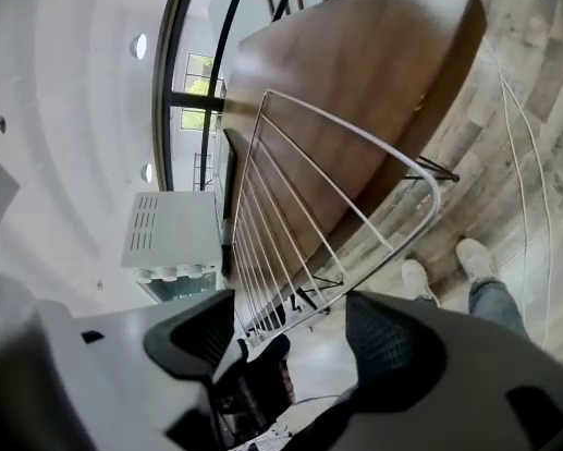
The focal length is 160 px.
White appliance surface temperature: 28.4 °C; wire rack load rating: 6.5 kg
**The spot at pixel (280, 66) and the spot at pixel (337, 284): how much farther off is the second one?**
0.916m

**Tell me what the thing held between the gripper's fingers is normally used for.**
It is normally used to hold food while it cooks or cools, letting air pass around it.

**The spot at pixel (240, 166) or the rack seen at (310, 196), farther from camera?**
The spot at pixel (240, 166)

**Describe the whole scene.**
A gripper is holding a metal wire rack beside a brown table in a room with a pale wood-look floor. A white boxy appliance with knobs sits nearby, and a window shows greenery outside. Someone in jeans and light shoes is standing on the floor.

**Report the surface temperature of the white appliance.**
28.4 °C

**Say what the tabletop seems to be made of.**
The tabletop seems to be made of brown wood.

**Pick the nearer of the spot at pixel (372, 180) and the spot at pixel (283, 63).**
The spot at pixel (372, 180)

